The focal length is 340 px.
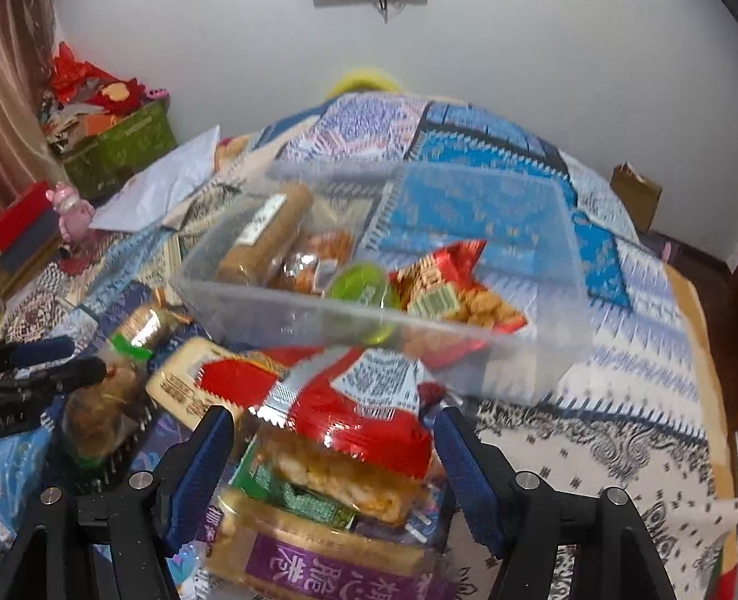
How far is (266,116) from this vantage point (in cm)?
128.9

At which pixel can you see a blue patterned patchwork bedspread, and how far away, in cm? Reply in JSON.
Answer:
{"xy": [615, 421], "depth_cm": 17.0}

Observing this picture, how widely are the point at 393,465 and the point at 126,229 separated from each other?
877mm

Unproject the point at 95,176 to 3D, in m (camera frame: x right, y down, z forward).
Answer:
(-1.196, -0.598, 1.075)

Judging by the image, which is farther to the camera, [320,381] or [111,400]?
[111,400]

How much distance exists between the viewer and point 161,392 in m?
0.168

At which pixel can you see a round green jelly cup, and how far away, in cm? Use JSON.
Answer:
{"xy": [361, 291], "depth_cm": 20.9}

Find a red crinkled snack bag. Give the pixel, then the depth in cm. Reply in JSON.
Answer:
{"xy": [456, 289], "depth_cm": 20.6}

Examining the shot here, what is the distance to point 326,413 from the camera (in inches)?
4.16

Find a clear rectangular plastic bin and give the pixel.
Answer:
(456, 336)

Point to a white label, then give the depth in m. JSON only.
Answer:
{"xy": [262, 219], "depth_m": 0.234}

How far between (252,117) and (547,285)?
1492 mm

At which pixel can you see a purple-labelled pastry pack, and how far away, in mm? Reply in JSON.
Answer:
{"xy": [326, 563], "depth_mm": 103}

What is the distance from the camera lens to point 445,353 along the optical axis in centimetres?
16.9

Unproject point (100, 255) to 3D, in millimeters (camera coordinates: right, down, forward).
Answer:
(-651, -127, 634)

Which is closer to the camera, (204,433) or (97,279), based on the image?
(204,433)

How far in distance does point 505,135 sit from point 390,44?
0.887 metres

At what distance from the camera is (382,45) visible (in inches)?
39.13

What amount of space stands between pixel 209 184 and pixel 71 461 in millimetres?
404

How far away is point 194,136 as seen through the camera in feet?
4.566

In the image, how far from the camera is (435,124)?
0.439m

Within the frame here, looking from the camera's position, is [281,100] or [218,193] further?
[281,100]

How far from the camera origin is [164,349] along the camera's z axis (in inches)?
9.61
